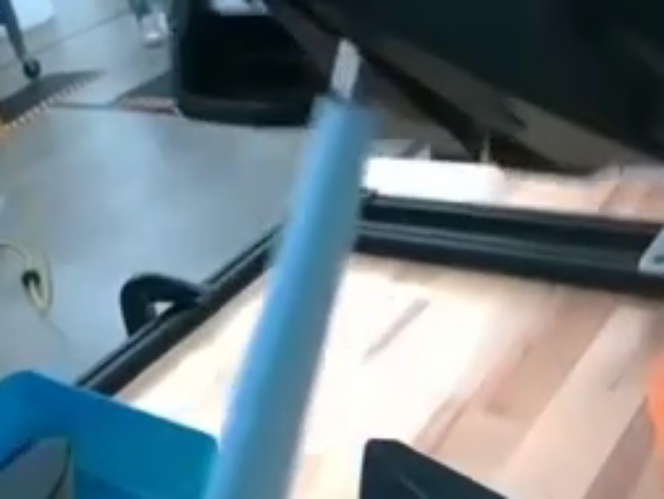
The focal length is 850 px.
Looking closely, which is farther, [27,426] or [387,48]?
[27,426]

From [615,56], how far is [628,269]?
0.516 metres

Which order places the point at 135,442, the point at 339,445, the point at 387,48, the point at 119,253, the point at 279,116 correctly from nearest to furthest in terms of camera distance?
the point at 387,48, the point at 279,116, the point at 135,442, the point at 339,445, the point at 119,253

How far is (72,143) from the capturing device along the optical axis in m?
4.003

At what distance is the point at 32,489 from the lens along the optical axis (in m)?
0.081

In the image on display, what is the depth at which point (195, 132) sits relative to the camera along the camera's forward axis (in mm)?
3815

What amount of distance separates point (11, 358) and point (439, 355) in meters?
2.021

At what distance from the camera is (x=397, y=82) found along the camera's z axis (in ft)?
0.419

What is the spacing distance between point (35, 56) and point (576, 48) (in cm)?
581.2

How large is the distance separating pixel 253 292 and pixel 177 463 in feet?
0.844

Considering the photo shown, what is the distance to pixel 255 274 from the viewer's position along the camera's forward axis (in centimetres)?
72.9

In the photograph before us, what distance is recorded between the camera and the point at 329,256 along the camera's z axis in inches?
4.83

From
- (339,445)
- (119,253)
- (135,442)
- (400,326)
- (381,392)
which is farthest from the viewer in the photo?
(119,253)

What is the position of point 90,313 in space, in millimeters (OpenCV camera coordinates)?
(-731, 192, 2502)

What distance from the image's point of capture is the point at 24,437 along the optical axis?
536 millimetres

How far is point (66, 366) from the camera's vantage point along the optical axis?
7.413ft

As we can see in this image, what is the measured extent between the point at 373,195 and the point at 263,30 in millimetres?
597

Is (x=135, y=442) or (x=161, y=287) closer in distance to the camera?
(x=135, y=442)

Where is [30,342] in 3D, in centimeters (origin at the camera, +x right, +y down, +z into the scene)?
(-89.3, 27.3, 240.7)

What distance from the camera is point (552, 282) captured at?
2.166 ft

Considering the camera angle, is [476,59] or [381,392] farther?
[381,392]

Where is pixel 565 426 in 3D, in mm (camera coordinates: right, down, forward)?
(131, 103, 521)

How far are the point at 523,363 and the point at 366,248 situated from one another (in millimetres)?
202
